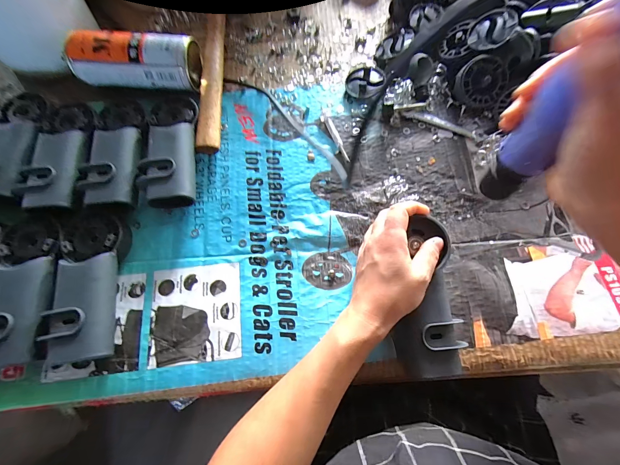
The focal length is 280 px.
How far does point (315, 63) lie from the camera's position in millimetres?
446

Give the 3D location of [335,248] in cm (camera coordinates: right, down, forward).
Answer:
(3.2, 2.0, 35.0)

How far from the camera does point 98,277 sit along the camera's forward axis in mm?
298

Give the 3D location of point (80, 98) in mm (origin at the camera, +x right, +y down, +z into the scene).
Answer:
(-319, -187, 396)

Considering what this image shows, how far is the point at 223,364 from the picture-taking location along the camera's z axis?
0.982 ft

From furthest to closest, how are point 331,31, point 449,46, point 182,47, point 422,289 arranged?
1. point 331,31
2. point 449,46
3. point 182,47
4. point 422,289

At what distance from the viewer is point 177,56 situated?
0.37 metres

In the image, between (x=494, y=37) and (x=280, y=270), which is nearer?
(x=280, y=270)

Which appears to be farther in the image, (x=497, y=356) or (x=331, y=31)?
(x=331, y=31)

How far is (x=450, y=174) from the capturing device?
38.2 cm

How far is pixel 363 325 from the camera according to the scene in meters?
0.26

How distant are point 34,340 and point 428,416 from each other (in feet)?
1.43

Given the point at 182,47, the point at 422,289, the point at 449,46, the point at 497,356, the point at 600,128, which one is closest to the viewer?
the point at 600,128

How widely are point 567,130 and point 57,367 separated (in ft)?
1.57

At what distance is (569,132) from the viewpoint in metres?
0.17

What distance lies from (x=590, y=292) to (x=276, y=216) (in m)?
0.38

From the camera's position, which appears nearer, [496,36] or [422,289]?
[422,289]

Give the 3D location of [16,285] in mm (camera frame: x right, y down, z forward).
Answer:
(-304, 55, 294)

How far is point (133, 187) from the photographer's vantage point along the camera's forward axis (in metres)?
0.34

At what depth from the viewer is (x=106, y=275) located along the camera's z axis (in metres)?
0.31

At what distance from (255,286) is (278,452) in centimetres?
15.9

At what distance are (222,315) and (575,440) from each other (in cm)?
67.3

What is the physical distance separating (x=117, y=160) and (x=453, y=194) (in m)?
0.42
